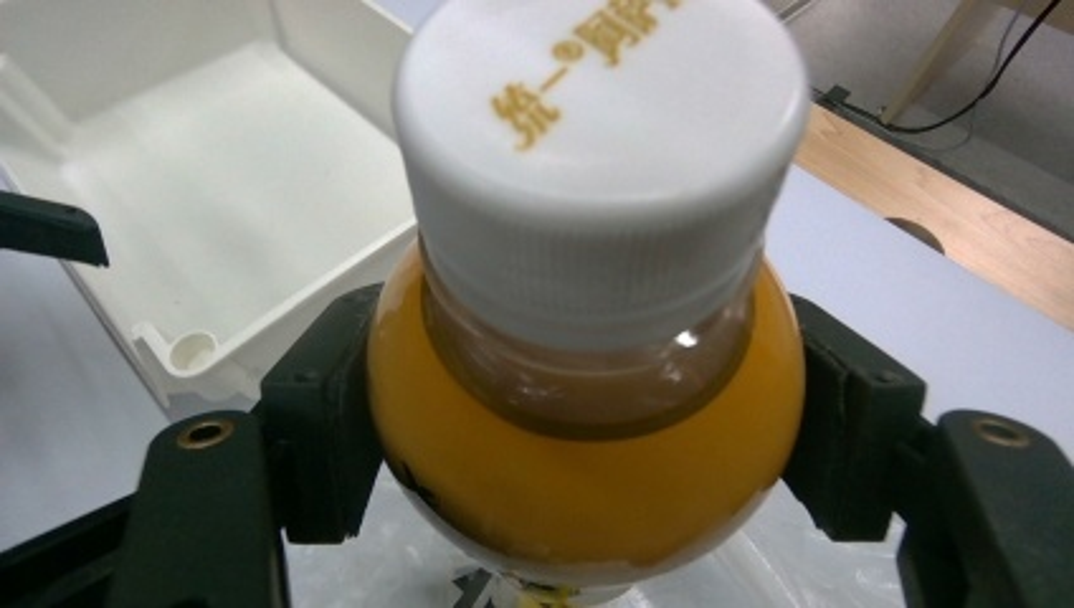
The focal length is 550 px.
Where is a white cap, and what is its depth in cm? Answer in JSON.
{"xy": [601, 115], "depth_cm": 4.8}
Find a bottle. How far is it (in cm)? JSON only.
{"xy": [586, 376], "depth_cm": 6.3}
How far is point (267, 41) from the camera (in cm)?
41.7
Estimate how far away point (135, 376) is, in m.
0.283
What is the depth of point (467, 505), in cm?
7.3
